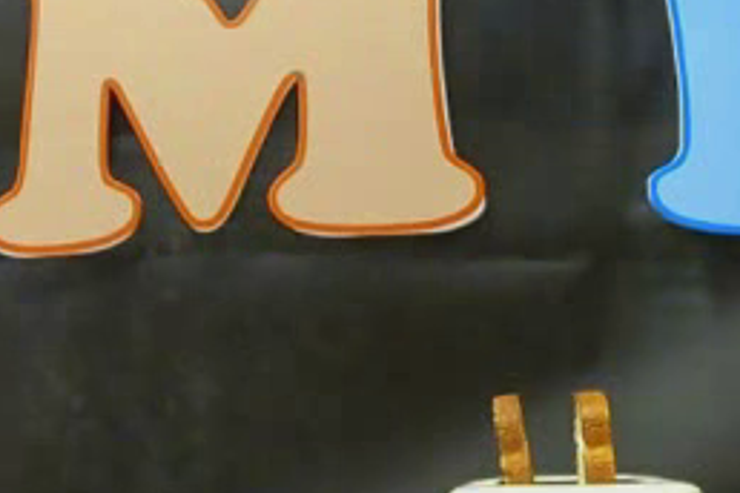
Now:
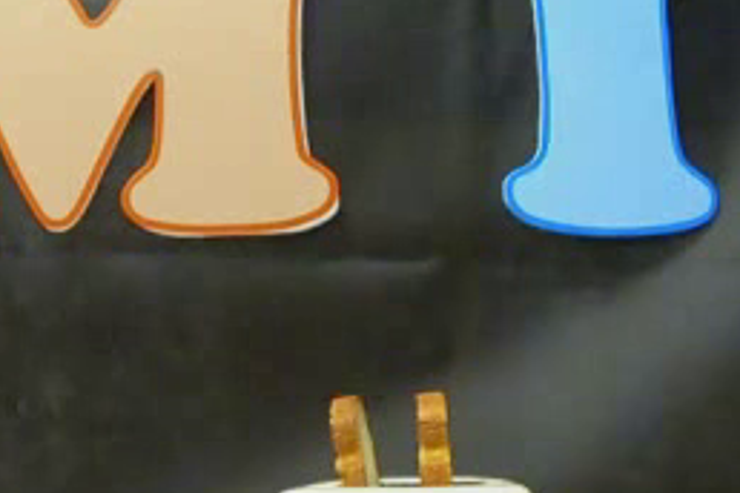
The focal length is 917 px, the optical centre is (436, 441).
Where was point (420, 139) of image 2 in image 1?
[562, 138]
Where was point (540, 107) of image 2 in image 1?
[679, 106]
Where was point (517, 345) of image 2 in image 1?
[664, 343]
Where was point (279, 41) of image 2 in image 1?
[419, 41]
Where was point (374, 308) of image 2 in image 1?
[522, 306]
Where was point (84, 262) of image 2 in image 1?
[231, 262]
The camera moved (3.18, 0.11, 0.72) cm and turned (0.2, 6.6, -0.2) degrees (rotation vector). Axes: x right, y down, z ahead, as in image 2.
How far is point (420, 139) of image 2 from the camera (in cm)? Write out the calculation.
Same point in image 1: (562, 138)
Lens distortion: too large to triangulate
Estimated depth ~ 63.7 cm
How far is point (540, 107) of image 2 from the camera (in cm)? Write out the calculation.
Same point in image 1: (679, 106)
Lens distortion: too large to triangulate
Estimated depth ~ 64.3 cm
